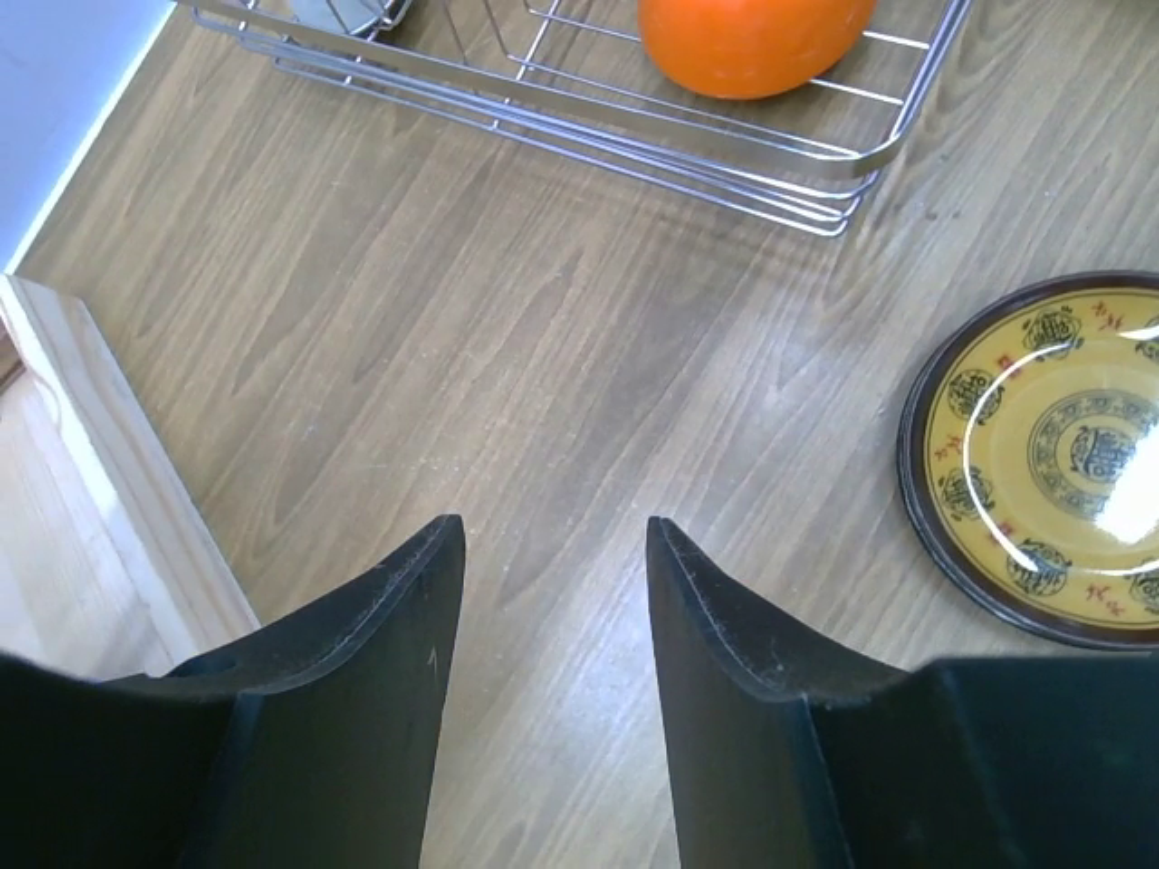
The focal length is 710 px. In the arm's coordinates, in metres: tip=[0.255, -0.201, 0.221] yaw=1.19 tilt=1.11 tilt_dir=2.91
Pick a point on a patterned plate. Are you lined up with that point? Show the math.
Patterned plate: pixel (1027, 444)
Spot straight below the gripper: (699, 568)
Offset right in the image ≈ 0.144 m
Offset up in the image ≈ 0.049 m
Image right, in the arm's axes = (cos(yaw), sin(yaw)) = (cos(1.19), sin(1.19)) = (0.372, 0.928)
Image up, in the arm's axes = (-sin(yaw), cos(yaw)) = (-0.928, 0.372)
Move = offset right * image right + offset up * image up = 0.144 * (0.372, 0.928) + 0.049 * (-0.928, 0.372) = (0.008, 0.152) m
Goal = tip + move = (0.255, -0.201) + (0.008, 0.152) = (0.263, -0.049) m
Distance to move = sqrt(0.008^2 + 0.152^2) = 0.152 m
Lined up (within 0.02 m)? 0.152 >= 0.02, so no
